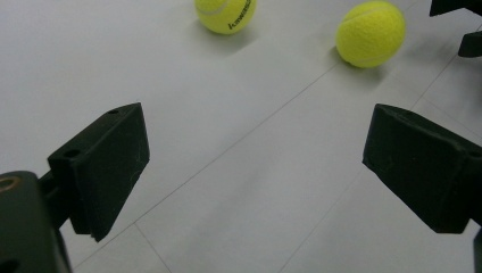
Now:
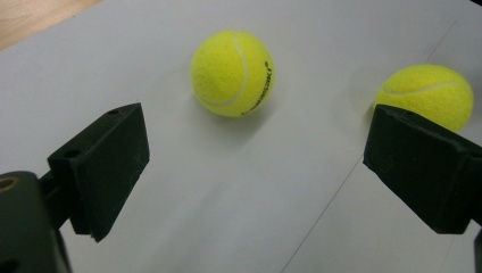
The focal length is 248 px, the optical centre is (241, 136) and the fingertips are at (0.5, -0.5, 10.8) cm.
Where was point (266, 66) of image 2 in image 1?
out of view
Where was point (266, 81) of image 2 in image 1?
[247, 0]
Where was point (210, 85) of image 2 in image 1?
[203, 1]
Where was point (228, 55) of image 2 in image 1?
out of view
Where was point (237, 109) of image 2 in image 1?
[225, 19]
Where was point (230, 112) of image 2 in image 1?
[220, 20]
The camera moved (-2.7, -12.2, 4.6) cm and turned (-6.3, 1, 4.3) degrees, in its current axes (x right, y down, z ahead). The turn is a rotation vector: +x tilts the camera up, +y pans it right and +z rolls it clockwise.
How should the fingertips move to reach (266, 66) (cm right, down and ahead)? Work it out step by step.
Match in image 1: out of view, so can't triangulate
Estimated depth ≈ 17.6 cm
Right of the camera = (x - centre x) × depth / focal length = (266 - 241) × 17.6 / 248 = 1.8 cm
Down from the camera = (y - centre y) × depth / focal length = (66 - 136) × 17.6 / 248 = -5.0 cm
From the fingertips = (right, down, depth) - fingertips = (1.8, -5.0, 17.6) - (0.5, -0.5, 10.8) = (1.3, -4.5, 6.8) cm
Between the fingers? no
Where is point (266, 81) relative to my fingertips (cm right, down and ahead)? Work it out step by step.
Match in image 1: (247, 0)
Lens distortion: small
Corrected for the turn = (247, 0) rotated by (6.3, -1, -4.3) degrees = (231, -38)
Disparity in y = -38 - 81 = -119 px
Pixels from centre = -38 - 136 = -174 px
Depth = (focal length × move down - pixels from centre × move ahead) / disparity = (248 × (-12.2) - (-174) × 4.6) / (-119) = (-3025.6 - (-800.4)) / (-119) = -2225.2 / (-119) = 18.7 cm
Right of the camera = (x - centre x) × depth / focal length = (266 - 241) × 18.7 / 248 = 1.9 cm
Down from the camera = (y - centre y) × depth / focal length = (81 - 136) × 18.7 / 248 = -4.1 cm
From the fingertips = (right, down, depth) - fingertips = (1.9, -4.1, 18.7) - (0.5, -0.5, 10.8) = (1.4, -3.6, 7.9) cm
Between the fingers? no
